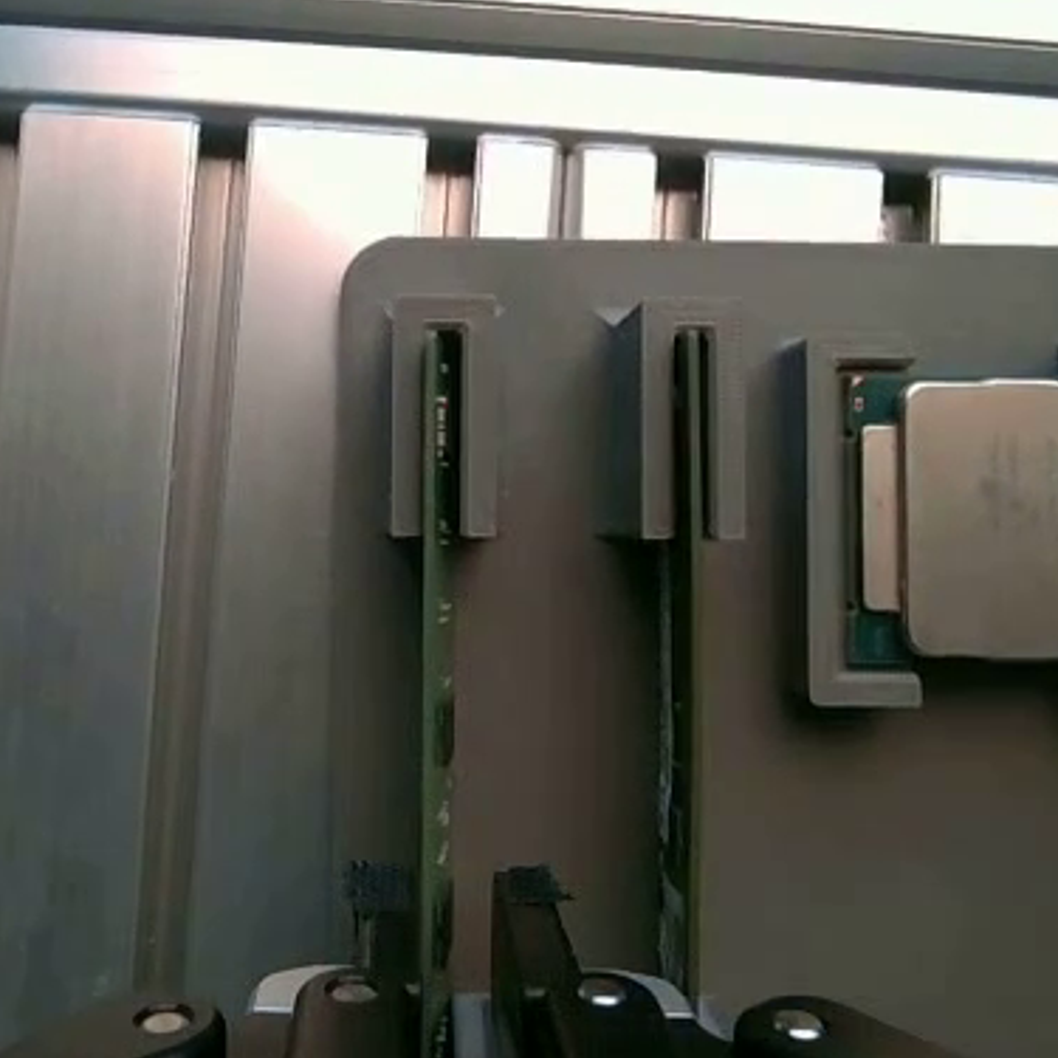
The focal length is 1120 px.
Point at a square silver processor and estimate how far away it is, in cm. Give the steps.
Pixel: (1028, 526)
Opposite edges: (1025, 382), (1025, 661)
Apparent size = 661 - 382 = 279 px
Physical size ≈ 4.3 cm
Distance = focal length * physical size / apparent size = 1120 * 4.3 / 279 = 17.3 cm
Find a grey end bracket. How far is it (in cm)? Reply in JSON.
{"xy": [418, 314], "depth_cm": 16.5}
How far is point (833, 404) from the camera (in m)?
0.174
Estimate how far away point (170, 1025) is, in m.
0.087
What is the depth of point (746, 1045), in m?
0.089
